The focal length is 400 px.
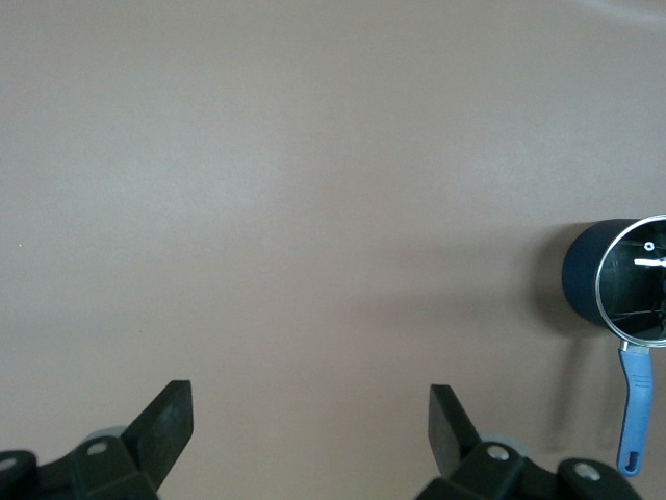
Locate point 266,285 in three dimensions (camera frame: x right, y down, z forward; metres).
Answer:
(-0.100, 0.045, 0.584)

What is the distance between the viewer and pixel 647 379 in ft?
1.724

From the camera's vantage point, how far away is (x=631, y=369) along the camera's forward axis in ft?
1.734

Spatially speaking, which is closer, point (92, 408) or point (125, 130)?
point (125, 130)

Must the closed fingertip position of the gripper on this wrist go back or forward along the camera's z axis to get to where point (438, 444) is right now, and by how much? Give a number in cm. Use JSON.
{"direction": "back", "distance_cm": 3.2}

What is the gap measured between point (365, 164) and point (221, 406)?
0.416 metres

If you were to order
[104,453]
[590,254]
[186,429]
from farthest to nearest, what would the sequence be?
[590,254]
[186,429]
[104,453]

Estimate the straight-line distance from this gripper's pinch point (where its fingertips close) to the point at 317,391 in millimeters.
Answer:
460

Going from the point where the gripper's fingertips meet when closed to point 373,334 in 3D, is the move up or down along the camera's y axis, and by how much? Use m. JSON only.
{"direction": "down", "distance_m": 0.056}

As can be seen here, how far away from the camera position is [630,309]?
591 millimetres

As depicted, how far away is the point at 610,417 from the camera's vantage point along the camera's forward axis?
2.029ft

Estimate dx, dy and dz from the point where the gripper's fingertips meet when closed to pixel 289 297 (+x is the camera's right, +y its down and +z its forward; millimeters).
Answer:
(-57, 0, 423)

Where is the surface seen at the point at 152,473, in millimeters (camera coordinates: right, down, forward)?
(-58, 69, 125)

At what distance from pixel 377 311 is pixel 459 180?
0.732 feet

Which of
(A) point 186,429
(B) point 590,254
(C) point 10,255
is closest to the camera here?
(A) point 186,429

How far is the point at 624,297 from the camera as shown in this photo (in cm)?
59.0

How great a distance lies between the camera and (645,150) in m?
0.580

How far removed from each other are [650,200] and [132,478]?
723mm

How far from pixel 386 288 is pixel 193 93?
38.6 cm

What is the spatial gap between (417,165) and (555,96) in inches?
8.62

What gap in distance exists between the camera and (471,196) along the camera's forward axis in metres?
0.580

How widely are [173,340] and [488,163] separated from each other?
20.63 inches

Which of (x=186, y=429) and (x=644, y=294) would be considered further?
(x=644, y=294)

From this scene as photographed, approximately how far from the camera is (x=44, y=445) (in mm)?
598

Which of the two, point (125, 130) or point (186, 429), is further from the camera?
point (125, 130)

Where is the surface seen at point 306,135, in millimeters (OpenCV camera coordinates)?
(-42, -166, 565)

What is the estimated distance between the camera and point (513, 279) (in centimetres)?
59.3
